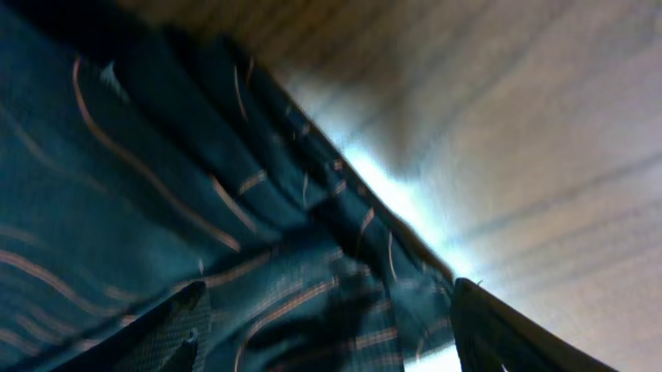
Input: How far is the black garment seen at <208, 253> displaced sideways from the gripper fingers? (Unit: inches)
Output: About 1.7 in to the left.
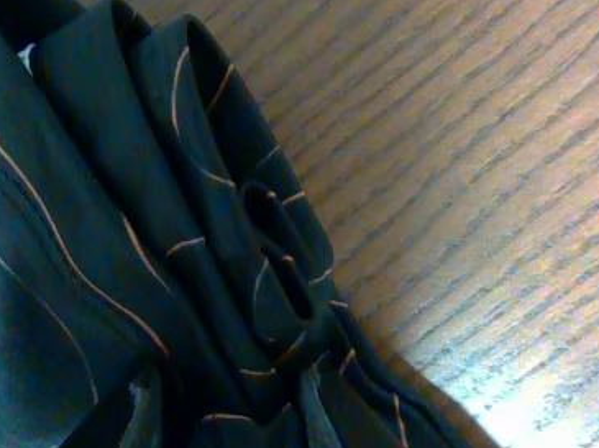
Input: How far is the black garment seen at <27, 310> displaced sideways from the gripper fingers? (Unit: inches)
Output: About 1.6 in to the left.
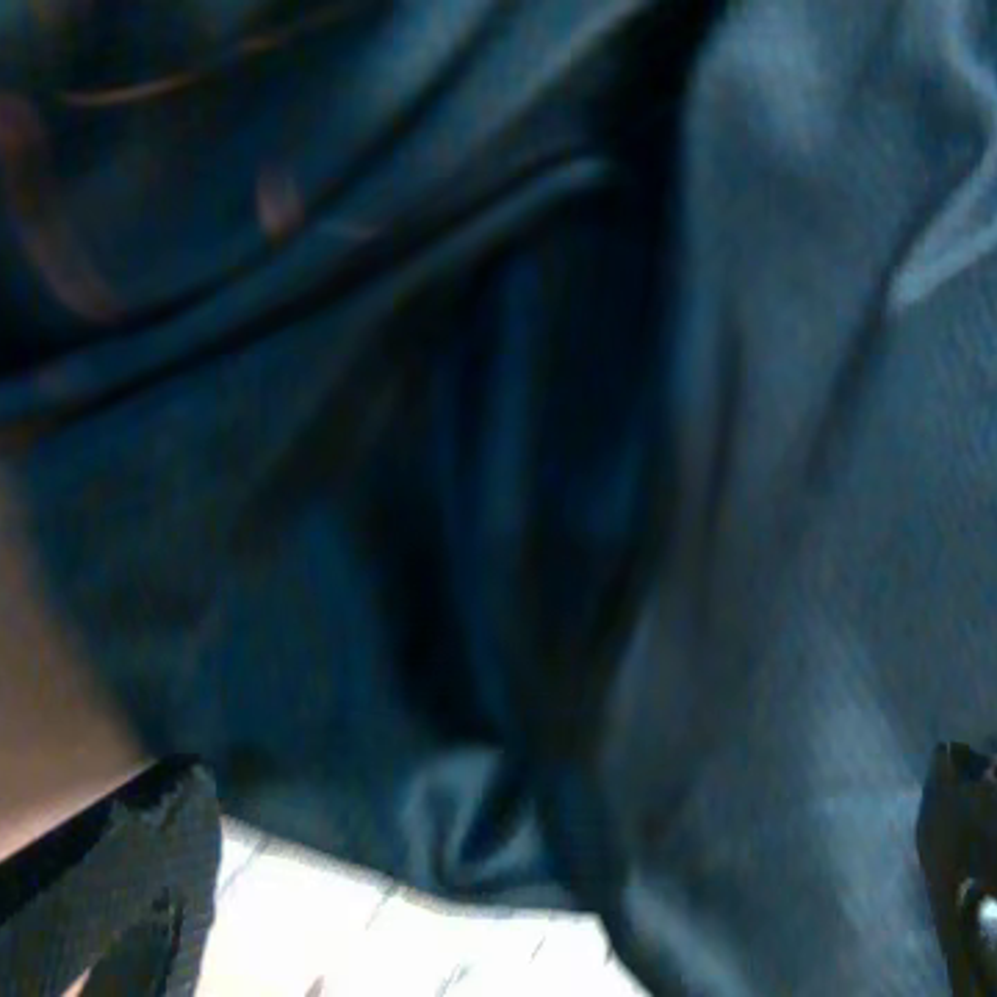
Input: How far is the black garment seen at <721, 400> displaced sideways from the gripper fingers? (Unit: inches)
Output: About 0.8 in to the right.
